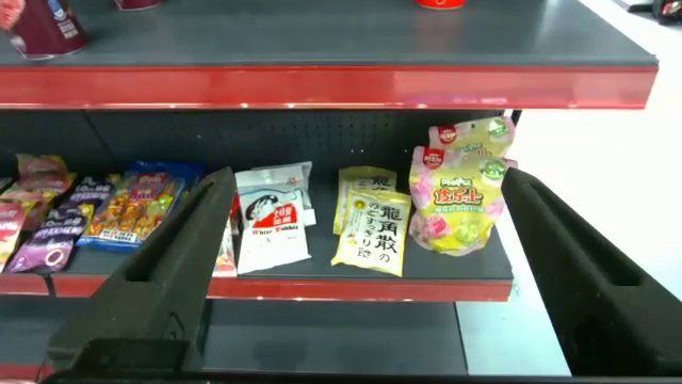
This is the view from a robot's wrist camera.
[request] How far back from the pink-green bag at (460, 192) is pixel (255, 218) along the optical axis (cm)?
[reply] 9.4
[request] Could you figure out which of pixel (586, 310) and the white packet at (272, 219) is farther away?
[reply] white packet at (272, 219)
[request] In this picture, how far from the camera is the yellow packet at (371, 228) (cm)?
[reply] 69.3
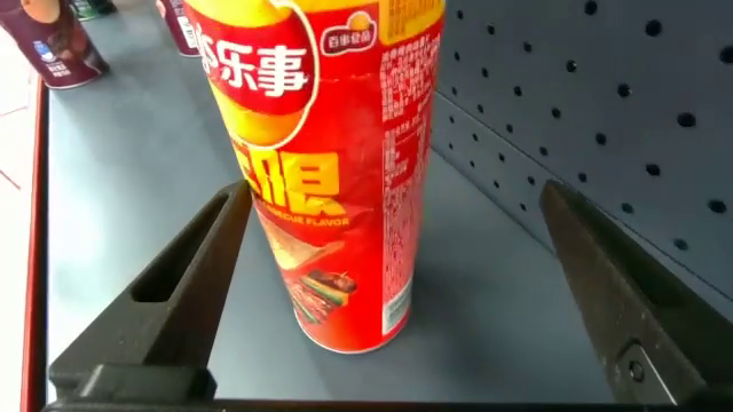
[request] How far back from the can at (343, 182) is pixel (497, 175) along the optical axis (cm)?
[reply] 14.2
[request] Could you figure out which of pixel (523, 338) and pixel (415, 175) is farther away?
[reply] pixel (523, 338)
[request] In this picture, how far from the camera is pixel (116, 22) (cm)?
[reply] 55.2
